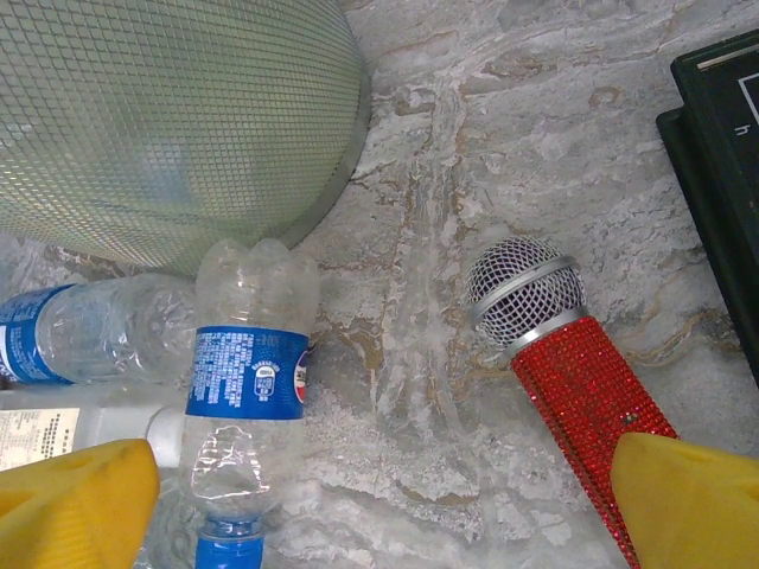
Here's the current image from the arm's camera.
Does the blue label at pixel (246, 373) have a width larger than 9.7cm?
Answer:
nope
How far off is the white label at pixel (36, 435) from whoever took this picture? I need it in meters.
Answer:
about 0.244m
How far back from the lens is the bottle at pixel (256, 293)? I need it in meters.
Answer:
about 0.216m
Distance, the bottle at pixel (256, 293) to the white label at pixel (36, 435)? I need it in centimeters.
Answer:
about 15.0cm
